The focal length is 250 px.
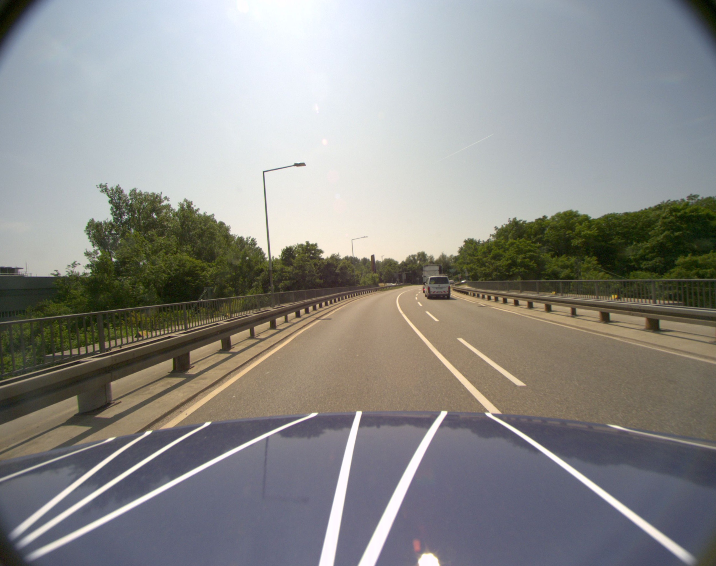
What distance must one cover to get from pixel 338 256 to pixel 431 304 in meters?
28.4

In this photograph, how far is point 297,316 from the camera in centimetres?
1084

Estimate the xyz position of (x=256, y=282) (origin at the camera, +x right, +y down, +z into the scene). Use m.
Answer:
(-18.02, -0.59, 43.90)

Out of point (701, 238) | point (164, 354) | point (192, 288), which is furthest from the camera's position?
point (701, 238)

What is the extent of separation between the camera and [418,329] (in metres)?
8.58

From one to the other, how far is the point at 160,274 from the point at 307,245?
20847 millimetres

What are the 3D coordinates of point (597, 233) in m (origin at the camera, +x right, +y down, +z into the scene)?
(51.24, -11.12, 54.06)

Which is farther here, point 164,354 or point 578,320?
point 578,320

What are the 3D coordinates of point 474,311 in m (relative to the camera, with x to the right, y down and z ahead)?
(5.95, 1.32, 13.03)

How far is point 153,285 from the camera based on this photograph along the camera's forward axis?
3725 cm

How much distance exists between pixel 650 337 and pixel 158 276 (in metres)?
45.8

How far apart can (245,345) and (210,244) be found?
60769 mm

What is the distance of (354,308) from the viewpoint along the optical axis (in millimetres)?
16011

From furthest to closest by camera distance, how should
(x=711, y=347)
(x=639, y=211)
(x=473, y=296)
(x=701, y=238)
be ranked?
(x=639, y=211) → (x=701, y=238) → (x=473, y=296) → (x=711, y=347)

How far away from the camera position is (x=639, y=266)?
2024 inches

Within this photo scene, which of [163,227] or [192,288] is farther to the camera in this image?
[163,227]

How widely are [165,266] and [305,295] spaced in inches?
1069

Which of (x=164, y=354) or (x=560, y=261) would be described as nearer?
(x=164, y=354)

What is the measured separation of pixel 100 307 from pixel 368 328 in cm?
4293

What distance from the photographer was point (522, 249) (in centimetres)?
5315

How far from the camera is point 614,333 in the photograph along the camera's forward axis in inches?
265

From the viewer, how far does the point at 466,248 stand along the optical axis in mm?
64032

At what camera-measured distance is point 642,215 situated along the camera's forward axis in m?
55.0
